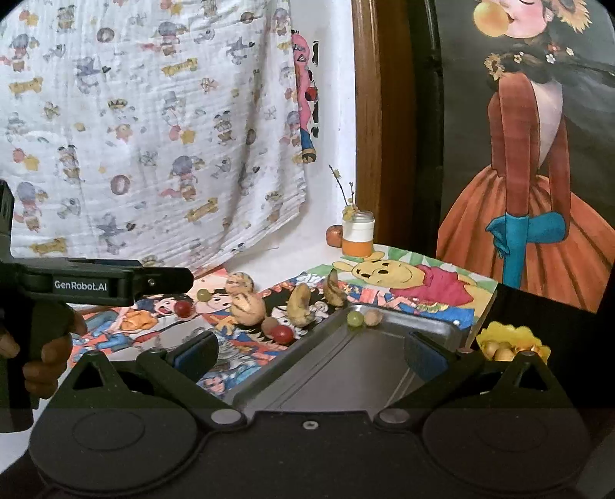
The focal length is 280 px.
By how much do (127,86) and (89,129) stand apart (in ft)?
0.323

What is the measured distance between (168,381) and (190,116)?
519mm

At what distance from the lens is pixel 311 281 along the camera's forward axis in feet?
1.952

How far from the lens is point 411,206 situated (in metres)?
0.879

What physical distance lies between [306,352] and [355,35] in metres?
0.797

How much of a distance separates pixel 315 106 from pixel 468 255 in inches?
24.82

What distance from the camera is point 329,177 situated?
791mm

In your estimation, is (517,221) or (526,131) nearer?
(526,131)

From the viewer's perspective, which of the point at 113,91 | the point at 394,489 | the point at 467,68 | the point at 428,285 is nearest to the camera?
the point at 394,489

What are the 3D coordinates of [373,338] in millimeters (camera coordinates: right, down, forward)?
(93, 109, 408)

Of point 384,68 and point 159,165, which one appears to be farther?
point 384,68

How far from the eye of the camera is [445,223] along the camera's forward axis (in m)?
0.831

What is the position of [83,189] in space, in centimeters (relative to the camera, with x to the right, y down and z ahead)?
(-37.4, -12.5, 35.3)

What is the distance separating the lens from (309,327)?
1.469ft

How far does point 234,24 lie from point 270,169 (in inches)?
13.83

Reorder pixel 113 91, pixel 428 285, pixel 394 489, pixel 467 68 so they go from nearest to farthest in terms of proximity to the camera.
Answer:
pixel 394 489
pixel 113 91
pixel 428 285
pixel 467 68

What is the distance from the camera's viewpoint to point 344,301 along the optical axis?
1.578 ft

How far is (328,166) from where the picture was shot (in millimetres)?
776

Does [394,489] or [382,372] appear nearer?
[394,489]

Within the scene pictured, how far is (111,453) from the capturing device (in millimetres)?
36

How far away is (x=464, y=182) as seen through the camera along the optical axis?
74.5 cm

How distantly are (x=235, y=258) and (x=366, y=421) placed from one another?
0.616 meters

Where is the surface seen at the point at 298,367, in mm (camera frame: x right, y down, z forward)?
(-16, 133, 358)
